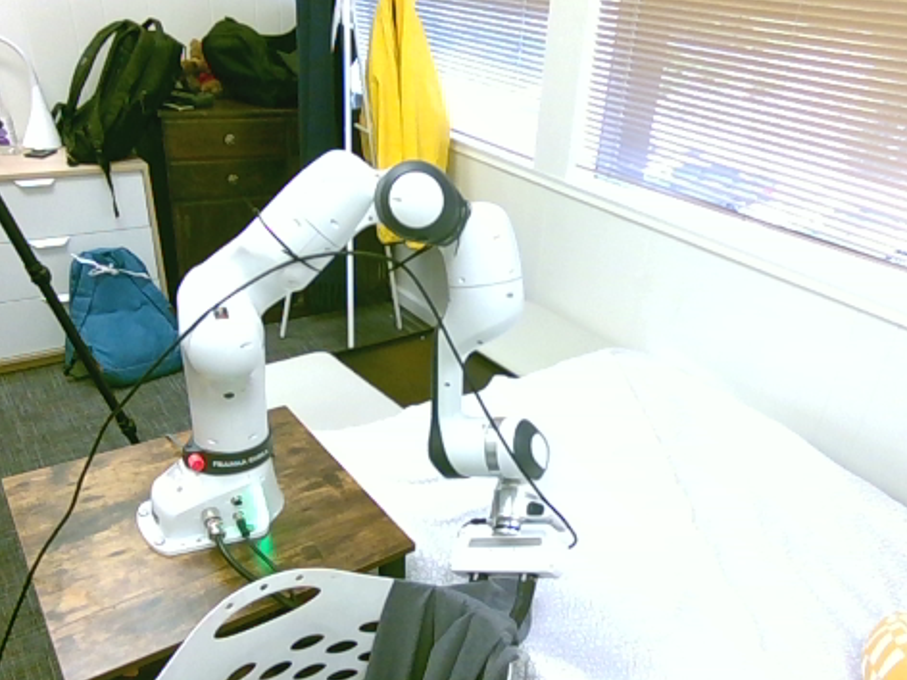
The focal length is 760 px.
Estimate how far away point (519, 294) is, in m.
1.086
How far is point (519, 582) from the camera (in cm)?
113.1
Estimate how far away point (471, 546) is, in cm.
121.4
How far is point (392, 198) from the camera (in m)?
0.965
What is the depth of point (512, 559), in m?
1.151
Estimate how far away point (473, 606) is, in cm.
115.9
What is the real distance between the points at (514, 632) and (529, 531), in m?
0.152
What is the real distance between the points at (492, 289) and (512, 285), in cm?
3.1
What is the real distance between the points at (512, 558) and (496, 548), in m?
0.037
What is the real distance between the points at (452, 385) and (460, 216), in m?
0.267
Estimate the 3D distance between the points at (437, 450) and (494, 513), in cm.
13.4
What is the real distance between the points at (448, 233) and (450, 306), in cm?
12.2
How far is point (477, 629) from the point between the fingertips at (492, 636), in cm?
3.7
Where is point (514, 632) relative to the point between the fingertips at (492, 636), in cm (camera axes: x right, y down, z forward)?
3.1, -1.3, -2.6
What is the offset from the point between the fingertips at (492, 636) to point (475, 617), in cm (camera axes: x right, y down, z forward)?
-2.6, -2.1, 2.8
